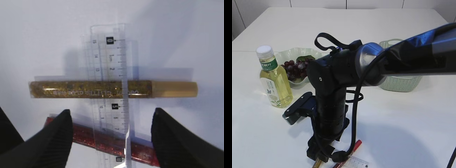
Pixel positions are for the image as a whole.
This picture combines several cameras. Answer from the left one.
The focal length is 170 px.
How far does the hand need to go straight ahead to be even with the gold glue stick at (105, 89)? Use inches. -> 0.6 in.
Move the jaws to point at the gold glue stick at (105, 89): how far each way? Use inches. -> Left 0.2 in and up 0.4 in.
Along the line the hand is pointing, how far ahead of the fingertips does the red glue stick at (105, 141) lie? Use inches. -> 0.4 in.
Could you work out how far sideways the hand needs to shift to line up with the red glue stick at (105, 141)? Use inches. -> Left 0.2 in.
